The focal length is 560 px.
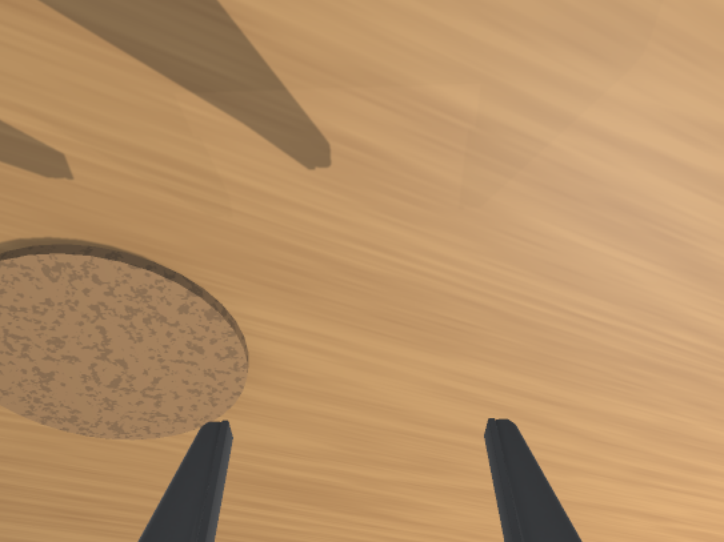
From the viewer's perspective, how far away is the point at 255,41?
11.9 cm

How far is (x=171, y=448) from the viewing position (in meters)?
0.226

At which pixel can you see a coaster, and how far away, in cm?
(95, 342), 17.6 cm

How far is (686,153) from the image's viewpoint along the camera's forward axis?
0.468 feet

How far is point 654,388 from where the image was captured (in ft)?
0.696

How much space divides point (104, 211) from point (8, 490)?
0.169m

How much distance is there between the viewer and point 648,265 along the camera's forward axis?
16.9 centimetres

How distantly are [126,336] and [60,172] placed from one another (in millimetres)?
57

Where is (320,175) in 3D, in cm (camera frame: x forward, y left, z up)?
(14.2, 1.1, 2.5)

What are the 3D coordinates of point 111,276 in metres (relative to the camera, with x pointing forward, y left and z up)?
(0.157, 0.070, -0.001)

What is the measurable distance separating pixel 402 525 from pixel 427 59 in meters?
0.236

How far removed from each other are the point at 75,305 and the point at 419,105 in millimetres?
114

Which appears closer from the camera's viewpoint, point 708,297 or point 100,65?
point 100,65

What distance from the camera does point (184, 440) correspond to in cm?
22.3

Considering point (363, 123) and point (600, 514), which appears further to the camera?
point (600, 514)

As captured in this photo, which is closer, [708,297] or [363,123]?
[363,123]

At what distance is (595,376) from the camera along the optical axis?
0.205 meters

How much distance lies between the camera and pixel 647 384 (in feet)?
0.690
